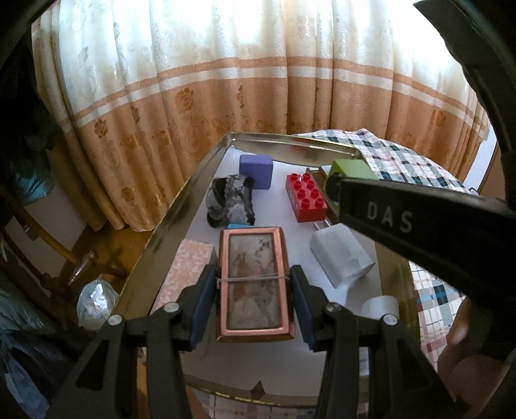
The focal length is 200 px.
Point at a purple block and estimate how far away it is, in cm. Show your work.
Pixel: (256, 171)
Edge pixels: (254, 189), (256, 154)
Apparent size = sqrt((256 - 254)**2 + (189 - 154)**2) = 35 px
True size ~ 4.2 cm
Depth = focal length * true size / apparent size = 200 * 4.2 / 35 = 24.0 cm
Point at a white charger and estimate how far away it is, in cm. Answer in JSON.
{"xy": [341, 257], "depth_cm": 14.8}
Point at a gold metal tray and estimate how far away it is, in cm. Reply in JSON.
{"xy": [181, 206], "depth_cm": 17.7}
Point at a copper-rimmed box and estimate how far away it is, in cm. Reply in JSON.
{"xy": [254, 283], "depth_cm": 10.5}
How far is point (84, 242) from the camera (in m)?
0.945
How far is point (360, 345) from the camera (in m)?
0.061
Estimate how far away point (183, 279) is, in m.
0.115
